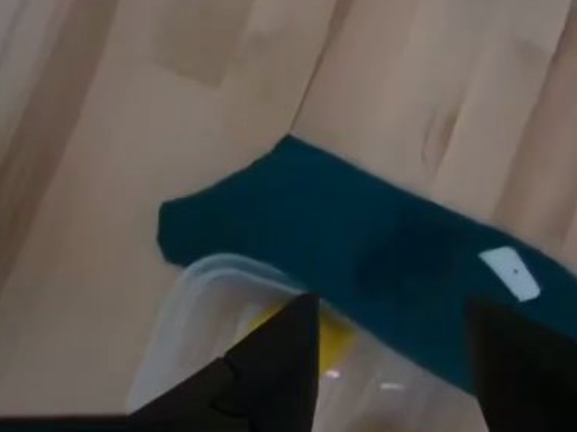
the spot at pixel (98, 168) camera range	28.8 cm
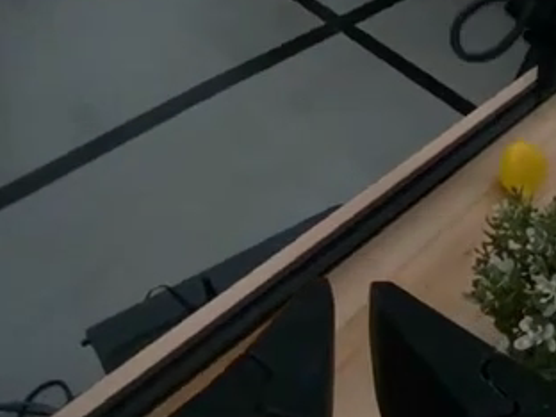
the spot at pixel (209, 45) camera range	209.7 cm
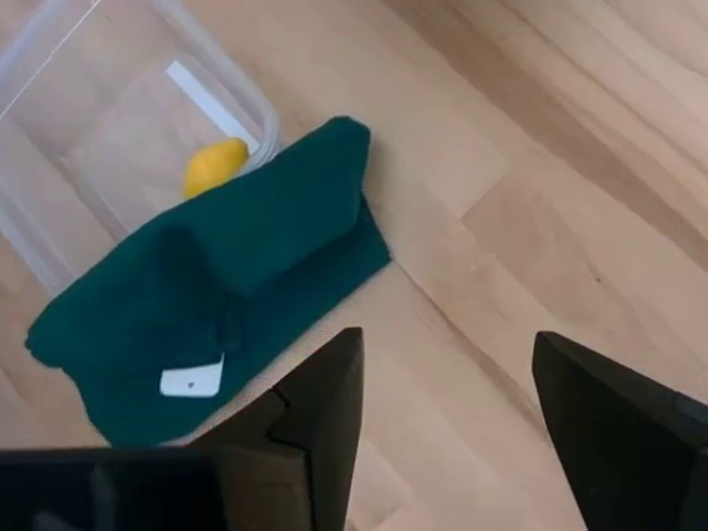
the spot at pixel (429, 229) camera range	30.0 cm
